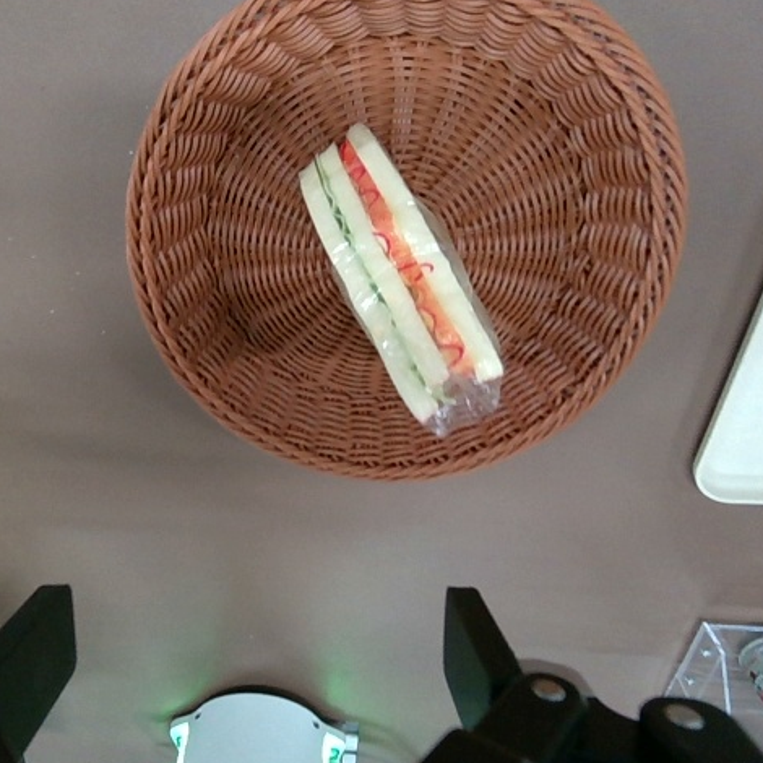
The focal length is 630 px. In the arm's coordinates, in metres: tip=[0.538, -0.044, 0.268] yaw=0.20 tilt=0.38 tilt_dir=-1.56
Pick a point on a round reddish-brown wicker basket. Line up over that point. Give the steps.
Round reddish-brown wicker basket: at (518, 109)
Going straight down, the gripper lands at: (319, 266)
Error right in the picture: about 0.105 m
Error up in the picture: about 0.089 m
Picture right, in the arm's axes = (cos(yaw), sin(yaw)) = (cos(0.20), sin(0.20)) = (0.980, 0.199)
Picture up, in the arm's axes = (-sin(yaw), cos(yaw)) = (-0.199, 0.980)
Move = error right * picture right + error up * picture up = 0.105 * (0.980, 0.199) + 0.089 * (-0.199, 0.980) = (0.085, 0.108) m
Target = tip + move = (0.538, -0.044) + (0.085, 0.108) = (0.623, 0.064) m
Distance to move = sqrt(0.085^2 + 0.108^2) = 0.137 m
Lined up before the move (within 0.02 m)? 0.137 >= 0.02, so no
